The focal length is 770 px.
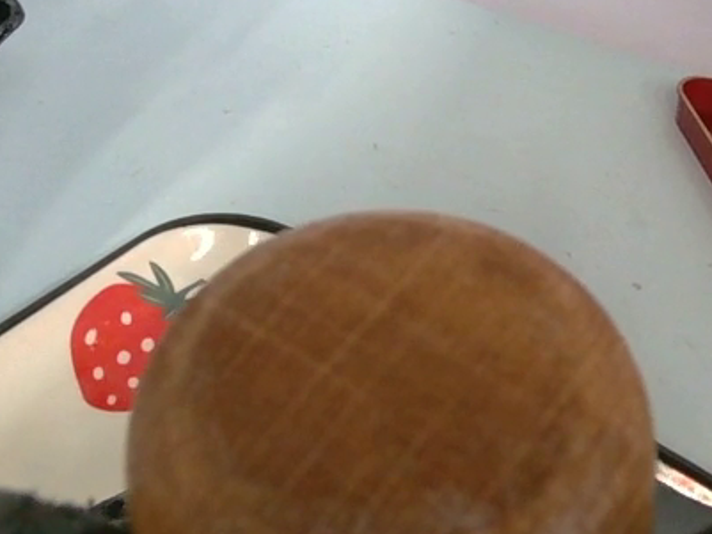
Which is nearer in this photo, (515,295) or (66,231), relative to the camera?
(515,295)

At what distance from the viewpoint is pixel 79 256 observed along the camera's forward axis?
301 millimetres

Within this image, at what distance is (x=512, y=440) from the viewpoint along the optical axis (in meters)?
0.059

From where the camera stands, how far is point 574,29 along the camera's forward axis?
53.4 centimetres

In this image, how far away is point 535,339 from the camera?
2.63 inches

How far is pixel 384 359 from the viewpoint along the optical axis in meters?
0.064

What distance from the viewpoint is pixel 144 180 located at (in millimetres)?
341

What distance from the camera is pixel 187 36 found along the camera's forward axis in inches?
17.39

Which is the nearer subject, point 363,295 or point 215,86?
point 363,295

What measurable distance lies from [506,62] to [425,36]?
0.180 ft

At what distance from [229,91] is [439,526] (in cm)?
37.4

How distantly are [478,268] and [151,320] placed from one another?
0.735 feet

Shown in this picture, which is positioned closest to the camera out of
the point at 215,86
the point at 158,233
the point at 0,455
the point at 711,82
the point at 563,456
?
the point at 563,456

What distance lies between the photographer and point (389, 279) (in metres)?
0.070

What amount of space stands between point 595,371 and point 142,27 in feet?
1.393

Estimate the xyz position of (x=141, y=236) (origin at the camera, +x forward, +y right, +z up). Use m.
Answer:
(0.292, -0.080, 0.011)

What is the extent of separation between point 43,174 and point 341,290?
0.297m

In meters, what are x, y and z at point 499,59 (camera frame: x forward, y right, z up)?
(0.484, 0.092, 0.132)

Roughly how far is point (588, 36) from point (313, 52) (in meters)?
0.209

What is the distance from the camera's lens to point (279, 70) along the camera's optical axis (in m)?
0.429

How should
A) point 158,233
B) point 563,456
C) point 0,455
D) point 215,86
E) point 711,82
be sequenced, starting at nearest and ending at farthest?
point 563,456
point 0,455
point 158,233
point 215,86
point 711,82

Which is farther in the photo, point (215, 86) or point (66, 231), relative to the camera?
point (215, 86)

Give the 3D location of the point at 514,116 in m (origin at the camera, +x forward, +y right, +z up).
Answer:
(0.434, 0.091, 0.086)
